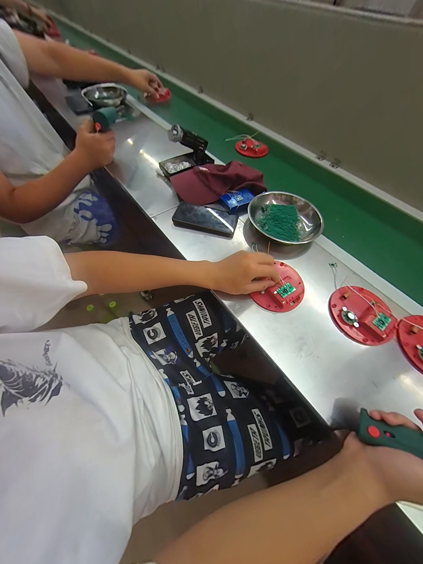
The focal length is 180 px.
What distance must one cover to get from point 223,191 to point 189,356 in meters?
0.458

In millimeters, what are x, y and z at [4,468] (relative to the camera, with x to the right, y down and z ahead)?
(-186, 168, 163)

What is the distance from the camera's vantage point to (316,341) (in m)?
0.346

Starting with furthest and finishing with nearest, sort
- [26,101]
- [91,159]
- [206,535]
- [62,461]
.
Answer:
[26,101], [91,159], [206,535], [62,461]

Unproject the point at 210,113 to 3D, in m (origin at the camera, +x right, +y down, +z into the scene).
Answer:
(-0.005, -0.871, 0.936)

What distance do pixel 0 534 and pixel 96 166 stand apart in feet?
2.538

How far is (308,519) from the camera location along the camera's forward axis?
0.221 m

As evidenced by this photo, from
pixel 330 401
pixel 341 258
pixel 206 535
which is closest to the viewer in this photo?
pixel 206 535

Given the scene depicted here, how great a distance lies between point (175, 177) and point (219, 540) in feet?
2.331

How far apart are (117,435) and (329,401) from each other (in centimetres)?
32.4

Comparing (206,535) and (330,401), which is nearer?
(206,535)

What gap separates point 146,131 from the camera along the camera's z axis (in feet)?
2.931

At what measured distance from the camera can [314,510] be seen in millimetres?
223

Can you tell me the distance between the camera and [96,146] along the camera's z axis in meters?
0.556

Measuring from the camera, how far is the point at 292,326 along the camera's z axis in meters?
0.356

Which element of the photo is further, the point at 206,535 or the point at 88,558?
the point at 206,535

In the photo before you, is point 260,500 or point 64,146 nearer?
point 260,500

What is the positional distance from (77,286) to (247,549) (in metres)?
0.396

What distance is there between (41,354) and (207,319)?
287 mm

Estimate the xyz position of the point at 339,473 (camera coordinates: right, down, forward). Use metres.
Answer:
(0.165, 0.248, 0.236)

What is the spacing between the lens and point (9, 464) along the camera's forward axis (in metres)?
0.166

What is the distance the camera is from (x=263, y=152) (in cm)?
68.5

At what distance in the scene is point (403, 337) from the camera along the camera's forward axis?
0.351 m
